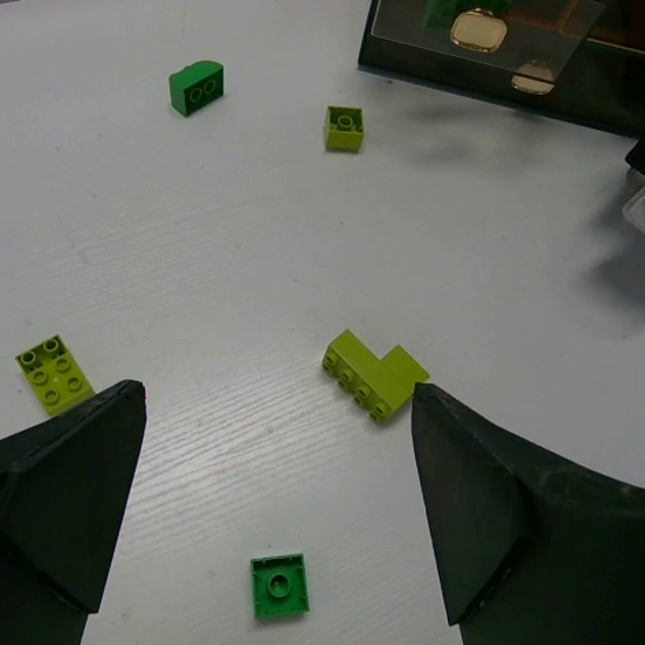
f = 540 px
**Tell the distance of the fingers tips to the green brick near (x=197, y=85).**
Close to 406 millimetres.

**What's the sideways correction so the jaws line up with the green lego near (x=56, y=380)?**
I'd say 152 millimetres left.

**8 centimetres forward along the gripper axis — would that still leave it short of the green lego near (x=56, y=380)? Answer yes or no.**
Yes

